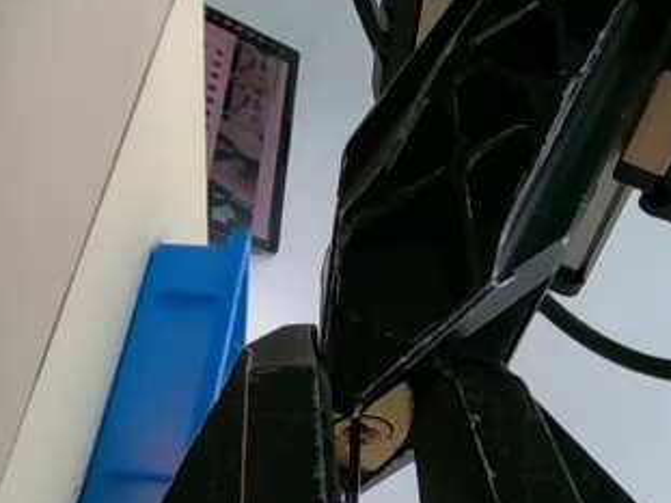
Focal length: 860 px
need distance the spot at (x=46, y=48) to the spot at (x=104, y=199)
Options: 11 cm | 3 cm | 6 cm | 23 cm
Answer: 11 cm
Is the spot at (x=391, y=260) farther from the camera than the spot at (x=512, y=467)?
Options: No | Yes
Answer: Yes
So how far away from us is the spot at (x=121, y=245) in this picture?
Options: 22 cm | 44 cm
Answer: 44 cm
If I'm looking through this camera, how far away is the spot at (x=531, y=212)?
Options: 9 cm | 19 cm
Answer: 9 cm
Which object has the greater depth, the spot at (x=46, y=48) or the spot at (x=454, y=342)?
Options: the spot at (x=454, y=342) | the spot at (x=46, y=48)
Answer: the spot at (x=46, y=48)
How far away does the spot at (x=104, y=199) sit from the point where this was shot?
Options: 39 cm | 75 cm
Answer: 39 cm
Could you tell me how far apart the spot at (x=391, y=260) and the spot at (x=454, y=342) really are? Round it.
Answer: 1 cm
